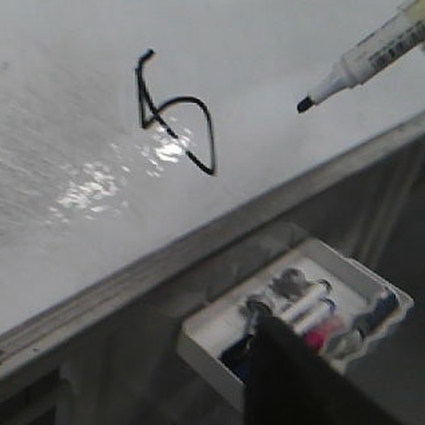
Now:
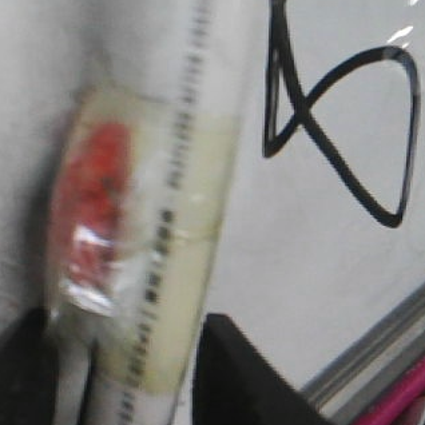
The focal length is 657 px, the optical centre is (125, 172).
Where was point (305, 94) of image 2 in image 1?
[157, 108]
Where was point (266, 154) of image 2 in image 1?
[143, 127]
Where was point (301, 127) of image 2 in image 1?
[156, 121]
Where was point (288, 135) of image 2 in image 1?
[152, 122]
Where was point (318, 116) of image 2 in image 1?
[164, 118]
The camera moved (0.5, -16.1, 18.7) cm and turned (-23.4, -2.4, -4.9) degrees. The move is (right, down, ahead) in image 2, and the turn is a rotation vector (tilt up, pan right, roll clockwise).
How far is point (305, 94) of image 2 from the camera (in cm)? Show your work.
Same point in image 1: (157, 108)
Lens distortion: small
Corrected for the turn = (157, 108) rotated by (23.4, 2.4, 4.9) degrees = (210, -187)
Shift in y = -187 - 94 = -281 px
Pixels from centre = -187 - 172 = -359 px
Depth = (focal length * move down - pixels from centre * move ahead) / shift = (657 * (-16.1) - (-359) * 18.7) / (-281) = (-10577.7 - (-6713.3)) / (-281) = -3864.4 / (-281) = 13.8 cm
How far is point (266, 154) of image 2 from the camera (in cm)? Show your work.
Same point in image 1: (143, 127)
Lens distortion: small
Corrected for the turn = (143, 127) rotated by (23.4, 2.4, 4.9) degrees = (192, -164)
Shift in y = -164 - 154 = -318 px
Pixels from centre = -164 - 172 = -336 px
Depth = (focal length * move down - pixels from centre * move ahead) / shift = (657 * (-16.1) - (-336) * 18.7) / (-318) = (-10577.7 - (-6283.2)) / (-318) = -4294.5 / (-318) = 13.5 cm
